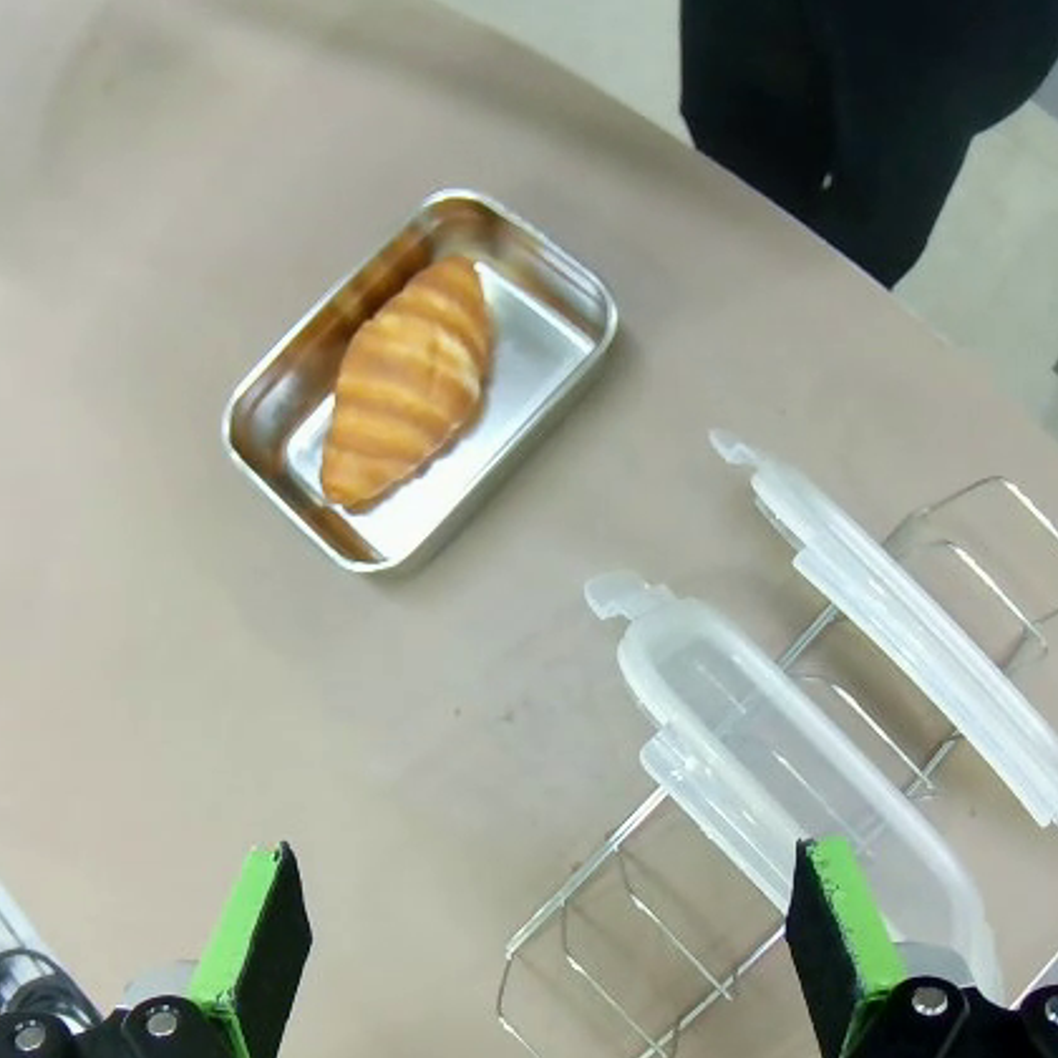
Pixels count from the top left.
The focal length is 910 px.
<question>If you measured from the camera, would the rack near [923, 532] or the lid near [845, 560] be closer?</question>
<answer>I'd say the lid.</answer>
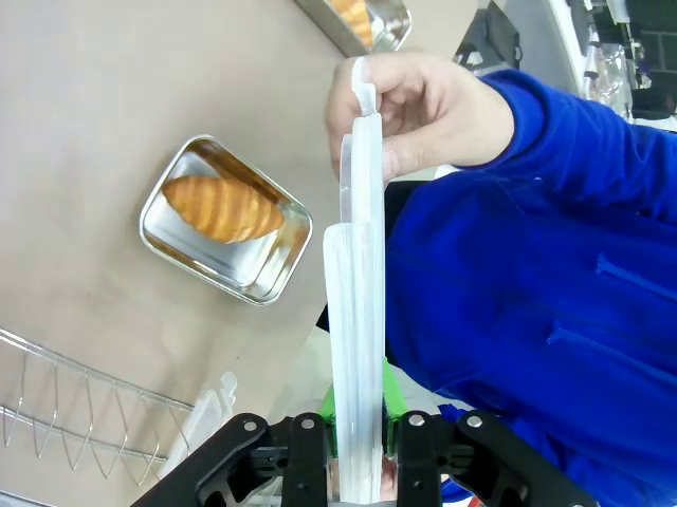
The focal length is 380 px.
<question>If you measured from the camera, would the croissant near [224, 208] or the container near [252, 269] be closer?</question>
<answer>I'd say the croissant.</answer>
